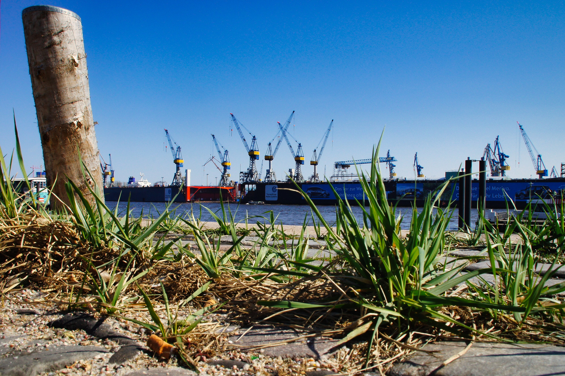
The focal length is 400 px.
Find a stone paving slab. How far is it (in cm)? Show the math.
Position in the image: (286, 348)
Endpoints: (230, 337), (337, 349)
Apparent size = √((337 - 230)² + (349 - 337)²) = 108 px
Real size ≈ 15.0 cm
Distance = focal length × real size / apparent size = 400 × 15.0 / 108 = 55.6 cm
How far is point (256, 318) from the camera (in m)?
0.587
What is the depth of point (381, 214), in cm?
57.1
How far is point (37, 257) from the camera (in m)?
0.662
